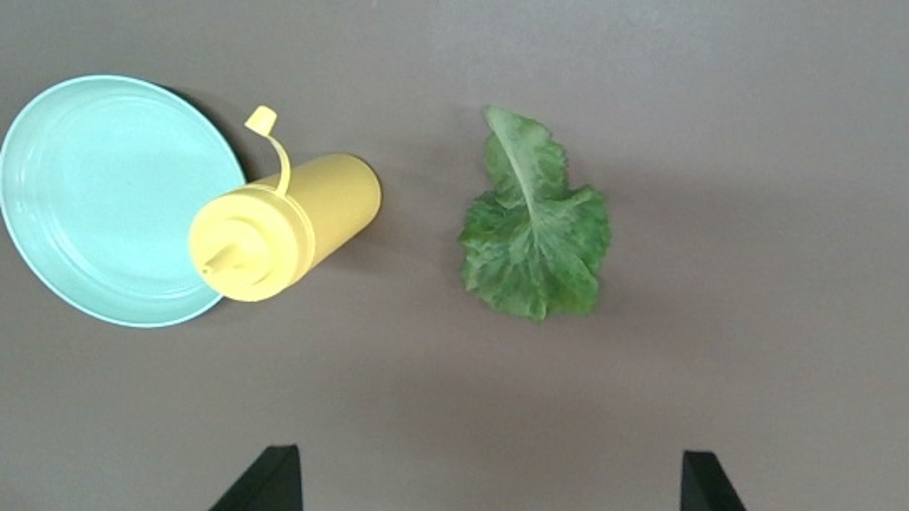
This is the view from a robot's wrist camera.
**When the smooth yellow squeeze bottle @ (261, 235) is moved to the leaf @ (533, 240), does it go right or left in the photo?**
Right.

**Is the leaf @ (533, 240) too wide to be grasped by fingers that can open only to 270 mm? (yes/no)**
No.

